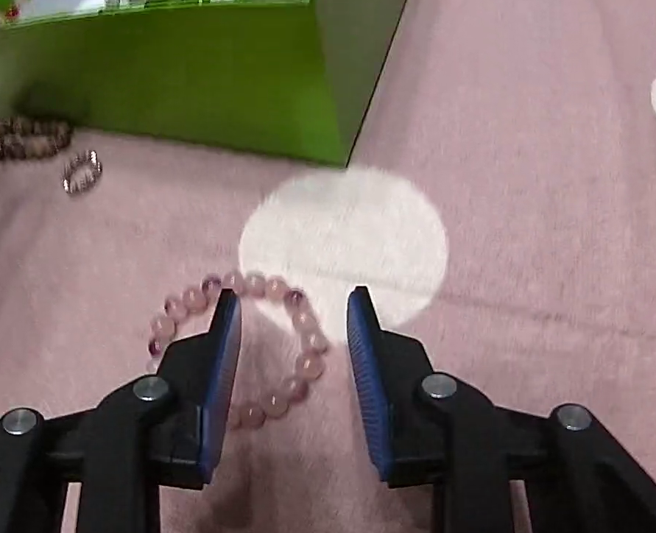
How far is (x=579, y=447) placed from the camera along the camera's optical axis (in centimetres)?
6.7

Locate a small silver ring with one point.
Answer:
(83, 171)

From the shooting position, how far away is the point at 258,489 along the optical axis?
0.123 meters

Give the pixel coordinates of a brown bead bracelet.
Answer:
(25, 138)

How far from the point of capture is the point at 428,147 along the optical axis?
17.0cm

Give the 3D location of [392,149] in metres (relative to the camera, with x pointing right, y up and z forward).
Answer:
(0.026, 0.045, 0.173)

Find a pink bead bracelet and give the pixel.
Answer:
(314, 340)

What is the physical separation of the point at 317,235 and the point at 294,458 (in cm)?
7.6

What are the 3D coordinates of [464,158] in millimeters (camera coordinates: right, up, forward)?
(53, 40, 166)

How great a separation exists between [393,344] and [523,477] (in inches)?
1.63

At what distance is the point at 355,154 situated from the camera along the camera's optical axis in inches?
6.85

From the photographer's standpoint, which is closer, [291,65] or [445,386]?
[445,386]

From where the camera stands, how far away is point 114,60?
5.90 inches

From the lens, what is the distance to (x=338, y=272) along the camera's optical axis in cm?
15.2

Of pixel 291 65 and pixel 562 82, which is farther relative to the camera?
pixel 562 82

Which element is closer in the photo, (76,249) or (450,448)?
(450,448)

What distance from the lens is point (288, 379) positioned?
138 millimetres

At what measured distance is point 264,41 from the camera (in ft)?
0.402

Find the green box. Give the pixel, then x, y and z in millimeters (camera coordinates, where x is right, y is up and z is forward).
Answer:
[186,76], at (-51, 68, 147)

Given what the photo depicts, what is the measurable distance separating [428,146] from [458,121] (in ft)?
0.062

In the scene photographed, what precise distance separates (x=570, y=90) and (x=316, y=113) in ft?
0.395
